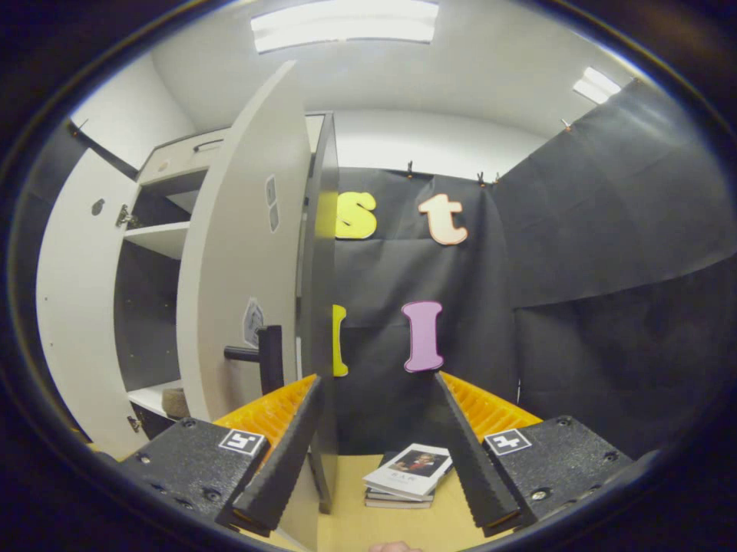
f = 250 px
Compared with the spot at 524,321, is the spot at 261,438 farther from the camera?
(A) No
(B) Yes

A

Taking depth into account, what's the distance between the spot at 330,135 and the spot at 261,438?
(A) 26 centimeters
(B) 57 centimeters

B

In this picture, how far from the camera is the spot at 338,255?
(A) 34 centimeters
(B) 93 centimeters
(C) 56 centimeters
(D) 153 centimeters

B

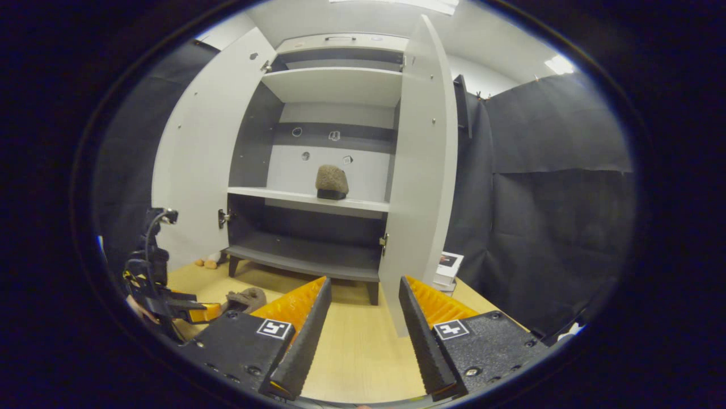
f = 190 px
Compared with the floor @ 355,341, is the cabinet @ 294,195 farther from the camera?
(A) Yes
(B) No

A

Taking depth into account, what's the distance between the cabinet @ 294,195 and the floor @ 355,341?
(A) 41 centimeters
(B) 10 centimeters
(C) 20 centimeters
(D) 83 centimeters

A

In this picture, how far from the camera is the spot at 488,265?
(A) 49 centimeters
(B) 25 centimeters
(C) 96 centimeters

C

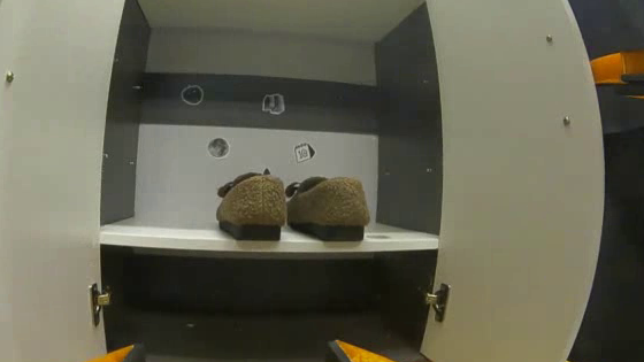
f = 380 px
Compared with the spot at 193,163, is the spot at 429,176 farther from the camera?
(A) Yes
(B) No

B

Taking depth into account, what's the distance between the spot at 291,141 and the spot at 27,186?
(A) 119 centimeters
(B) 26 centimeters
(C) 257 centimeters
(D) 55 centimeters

D

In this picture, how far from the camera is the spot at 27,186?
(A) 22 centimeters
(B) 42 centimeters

A

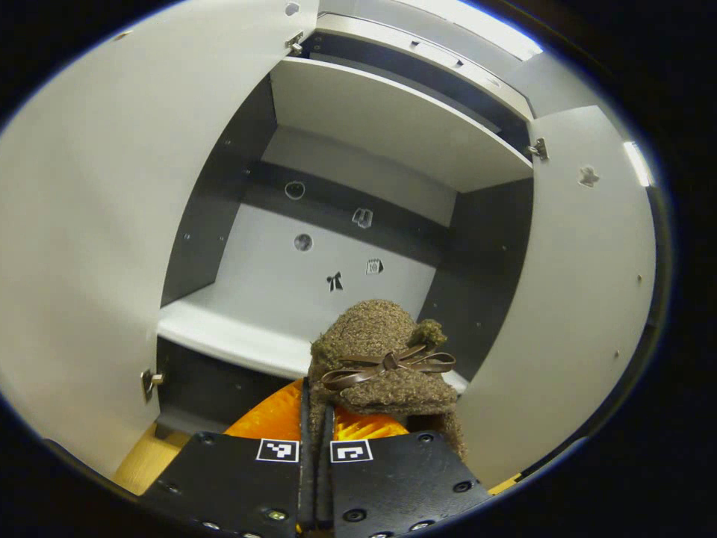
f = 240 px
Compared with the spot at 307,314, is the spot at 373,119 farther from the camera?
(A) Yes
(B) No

B

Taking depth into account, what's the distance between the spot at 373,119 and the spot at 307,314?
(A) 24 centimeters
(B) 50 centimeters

B

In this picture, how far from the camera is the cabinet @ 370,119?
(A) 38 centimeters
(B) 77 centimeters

A

